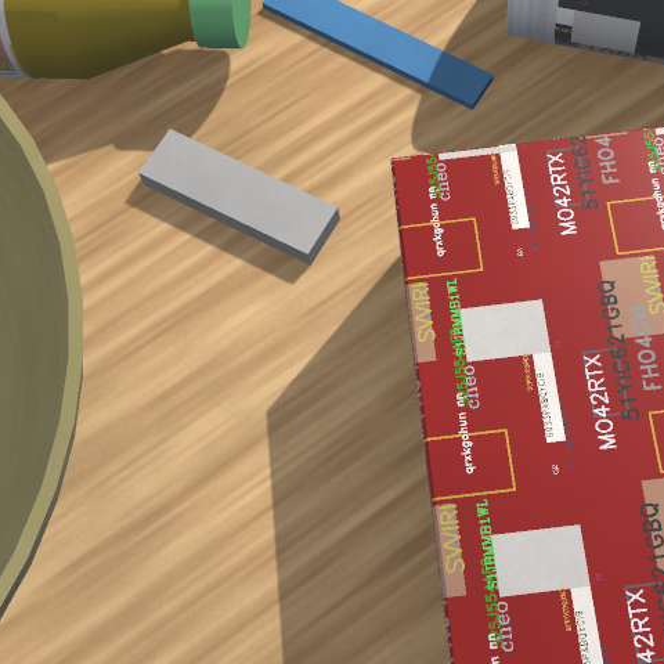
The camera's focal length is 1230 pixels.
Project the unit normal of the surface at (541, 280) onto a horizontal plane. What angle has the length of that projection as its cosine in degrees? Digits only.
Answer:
90
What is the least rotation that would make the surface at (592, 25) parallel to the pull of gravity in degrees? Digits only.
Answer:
5
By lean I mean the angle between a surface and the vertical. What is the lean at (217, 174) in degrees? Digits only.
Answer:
90
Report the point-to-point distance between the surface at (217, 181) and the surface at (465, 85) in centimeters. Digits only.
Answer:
8.5
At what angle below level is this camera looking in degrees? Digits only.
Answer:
66
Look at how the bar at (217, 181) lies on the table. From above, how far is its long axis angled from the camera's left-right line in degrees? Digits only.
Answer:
30
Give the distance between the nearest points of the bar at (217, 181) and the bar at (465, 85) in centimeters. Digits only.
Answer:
5.5
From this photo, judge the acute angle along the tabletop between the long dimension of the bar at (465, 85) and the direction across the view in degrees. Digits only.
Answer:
33
